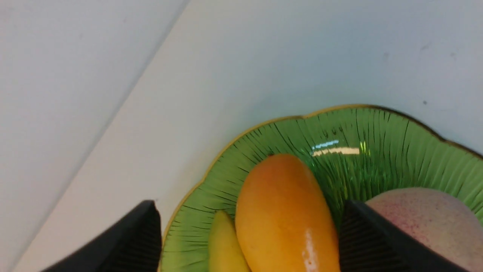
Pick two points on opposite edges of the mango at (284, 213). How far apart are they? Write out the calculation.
True span ≈ 6.1 cm
Edge pixels: (235, 217), (329, 211)
Apparent span = √((329 - 235)² + (217 - 211)²) = 94 px
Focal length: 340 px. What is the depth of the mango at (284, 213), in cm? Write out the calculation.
Distance from the camera = focal length × true span / apparent span = 340 × 6.1 / 94 = 22.1 cm
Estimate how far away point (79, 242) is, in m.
0.300
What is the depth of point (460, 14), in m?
0.279
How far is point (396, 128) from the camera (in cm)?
23.0
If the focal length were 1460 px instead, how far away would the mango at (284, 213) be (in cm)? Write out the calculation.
Distance from the camera = focal length × true span / apparent span = 1460 × 6.1 / 94 = 94.7 cm
